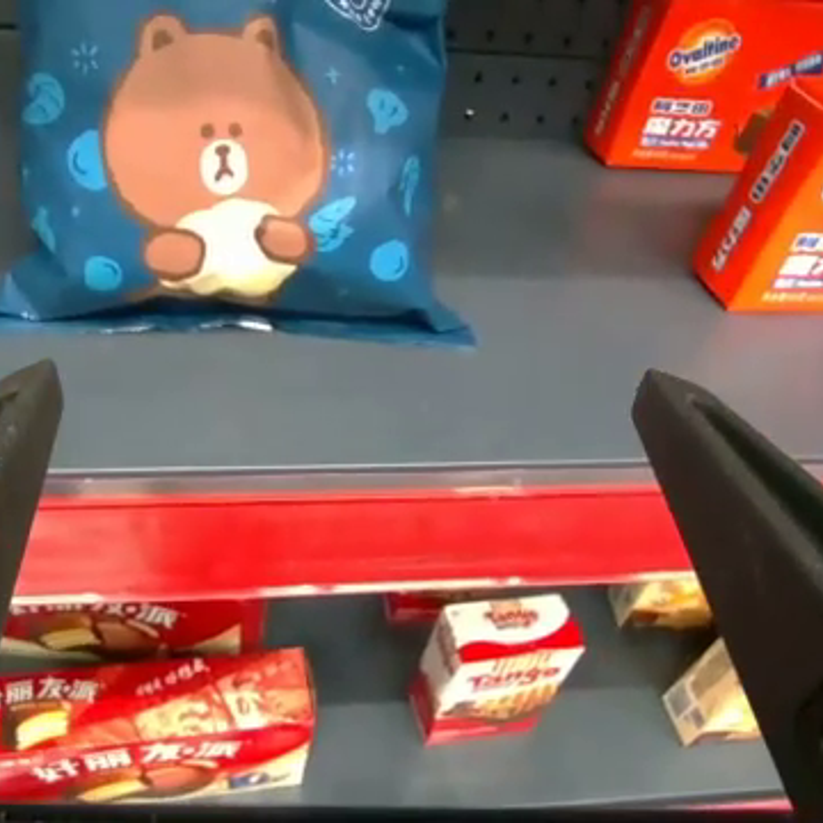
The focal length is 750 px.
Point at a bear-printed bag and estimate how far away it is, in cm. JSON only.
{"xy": [229, 115], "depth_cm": 27.5}
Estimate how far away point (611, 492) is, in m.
0.297
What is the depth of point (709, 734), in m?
0.641
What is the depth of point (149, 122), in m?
0.272
